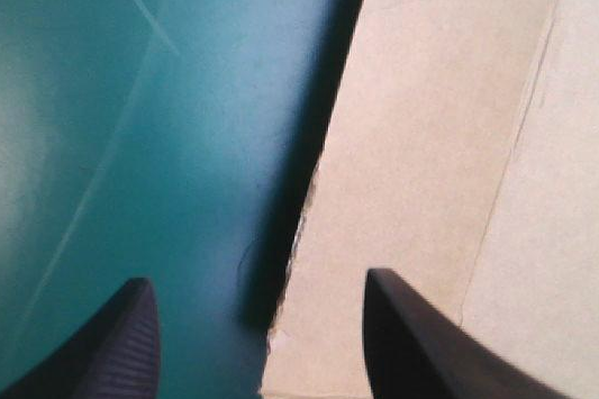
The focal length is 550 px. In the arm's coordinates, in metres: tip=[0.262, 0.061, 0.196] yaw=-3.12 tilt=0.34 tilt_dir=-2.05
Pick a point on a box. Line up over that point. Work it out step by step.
Box: pixel (427, 186)
Spot straight below the gripper: (211, 222)
Offset right in the image ≈ 0.098 m
Offset up in the image ≈ 0.012 m
Image right, in the arm's axes = (cos(yaw), sin(yaw)) = (cos(-3.12), sin(-3.12)) = (-1.000, -0.022)
Image up, in the arm's axes = (-sin(yaw), cos(yaw)) = (0.022, -1.000)
Move = offset right × image right + offset up × image up = 0.098 × (-1.000, -0.022) + 0.012 × (0.022, -1.000) = (-0.098, -0.014) m
Goal = tip + move = (0.262, 0.061) + (-0.098, -0.014) = (0.164, 0.047) m
Length of the move = √((-0.098)² + (-0.014)²) = 0.099 m
Lined up already (within 0.02 m)? 0.099 ≥ 0.02, so no
